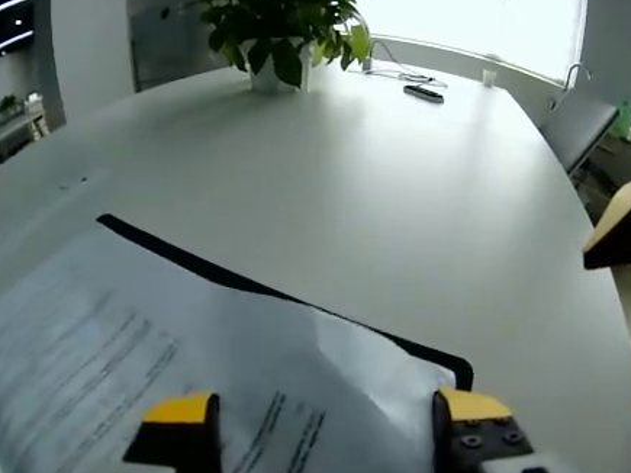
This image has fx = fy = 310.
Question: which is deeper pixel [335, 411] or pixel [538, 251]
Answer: Pixel [538, 251].

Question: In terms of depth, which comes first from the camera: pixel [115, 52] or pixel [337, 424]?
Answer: Pixel [337, 424].

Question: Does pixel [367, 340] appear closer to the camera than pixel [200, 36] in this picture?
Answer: Yes.

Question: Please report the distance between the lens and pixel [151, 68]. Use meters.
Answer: Approx. 2.533 m.

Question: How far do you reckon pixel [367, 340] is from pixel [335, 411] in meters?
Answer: Approx. 0.038 m.

